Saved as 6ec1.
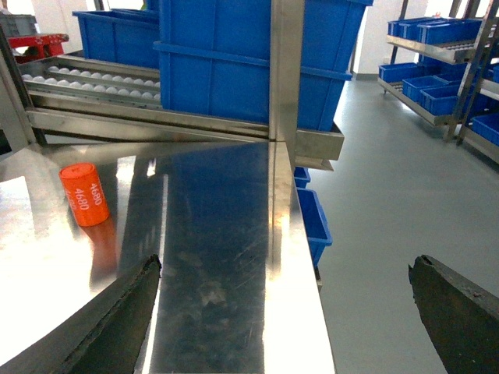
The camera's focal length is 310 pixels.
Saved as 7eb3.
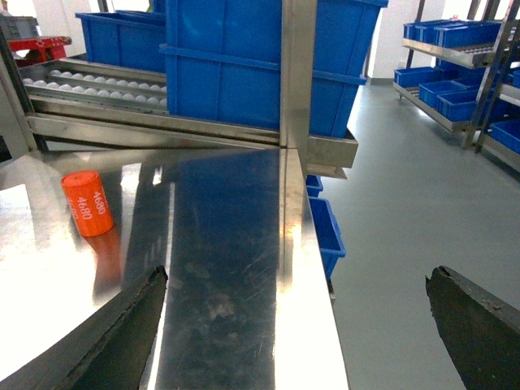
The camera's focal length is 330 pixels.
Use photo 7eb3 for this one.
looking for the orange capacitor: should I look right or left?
left
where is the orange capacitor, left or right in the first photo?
left
